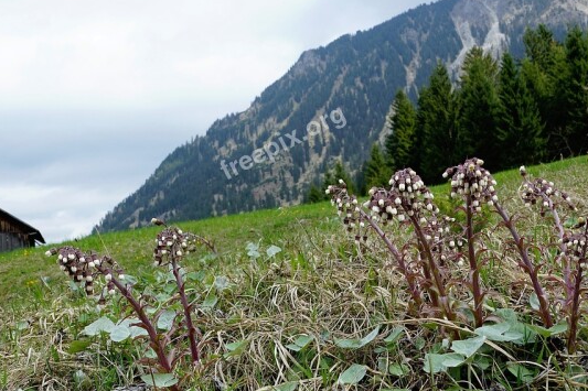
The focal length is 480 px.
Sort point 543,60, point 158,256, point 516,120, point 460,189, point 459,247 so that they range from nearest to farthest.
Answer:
point 460,189, point 158,256, point 459,247, point 516,120, point 543,60

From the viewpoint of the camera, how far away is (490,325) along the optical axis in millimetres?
2230

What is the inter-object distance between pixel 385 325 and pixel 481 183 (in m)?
1.07

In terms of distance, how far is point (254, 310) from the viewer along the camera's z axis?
3.38 m

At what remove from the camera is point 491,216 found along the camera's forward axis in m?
5.05

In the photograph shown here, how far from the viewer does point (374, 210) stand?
229 centimetres

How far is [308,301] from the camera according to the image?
3.32 metres

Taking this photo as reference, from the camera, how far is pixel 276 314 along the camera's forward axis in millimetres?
3222

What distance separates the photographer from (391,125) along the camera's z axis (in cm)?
5215

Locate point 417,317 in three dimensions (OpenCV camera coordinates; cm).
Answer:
(64, 63, 248)

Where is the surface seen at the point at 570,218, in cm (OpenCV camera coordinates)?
(269, 22, 457)

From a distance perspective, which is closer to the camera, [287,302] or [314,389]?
[314,389]

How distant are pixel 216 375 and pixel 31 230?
3628cm

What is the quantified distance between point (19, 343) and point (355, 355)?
243 cm

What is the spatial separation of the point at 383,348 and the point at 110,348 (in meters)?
1.70

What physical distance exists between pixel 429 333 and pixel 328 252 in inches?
63.8

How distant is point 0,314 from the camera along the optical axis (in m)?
5.16

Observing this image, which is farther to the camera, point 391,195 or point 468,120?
point 468,120

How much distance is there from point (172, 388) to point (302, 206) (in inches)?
668

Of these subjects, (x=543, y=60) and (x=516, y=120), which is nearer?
(x=516, y=120)

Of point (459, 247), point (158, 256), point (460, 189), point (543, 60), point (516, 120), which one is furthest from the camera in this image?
point (543, 60)

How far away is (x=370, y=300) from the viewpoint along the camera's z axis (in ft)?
9.84

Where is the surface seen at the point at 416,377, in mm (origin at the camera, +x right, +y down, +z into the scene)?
(595, 879, 2345)
